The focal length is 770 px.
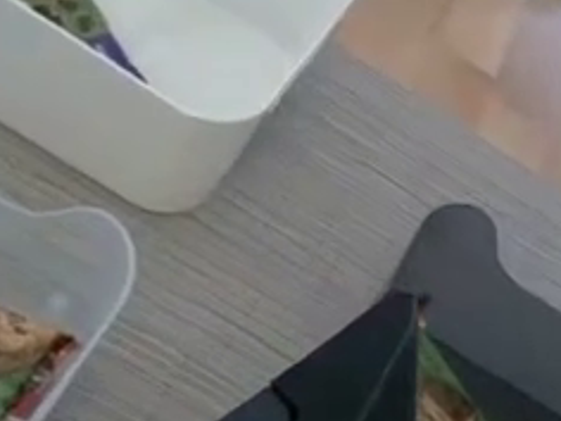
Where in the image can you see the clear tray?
(79, 241)

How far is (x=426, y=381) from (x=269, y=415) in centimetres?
25.2

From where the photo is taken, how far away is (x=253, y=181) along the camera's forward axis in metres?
0.36

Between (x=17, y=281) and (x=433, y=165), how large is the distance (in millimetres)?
207

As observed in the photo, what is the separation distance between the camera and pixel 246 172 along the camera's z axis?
36.4 cm

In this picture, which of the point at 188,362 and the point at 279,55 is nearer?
the point at 188,362

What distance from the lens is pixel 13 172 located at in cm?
33.0

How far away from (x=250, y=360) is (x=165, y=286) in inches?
1.78

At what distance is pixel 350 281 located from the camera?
13.82 inches

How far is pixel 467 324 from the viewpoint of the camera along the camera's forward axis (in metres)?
0.33

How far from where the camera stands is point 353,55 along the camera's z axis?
426mm

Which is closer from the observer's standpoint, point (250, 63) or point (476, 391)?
point (476, 391)

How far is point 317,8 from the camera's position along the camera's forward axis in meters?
0.36

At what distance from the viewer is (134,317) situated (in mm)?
315

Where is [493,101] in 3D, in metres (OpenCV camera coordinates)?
(0.127, -0.065, 0.443)

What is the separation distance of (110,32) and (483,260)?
19.1 centimetres

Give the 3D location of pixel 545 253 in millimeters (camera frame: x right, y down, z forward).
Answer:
(142, 23, 395)

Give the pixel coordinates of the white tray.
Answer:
(207,112)
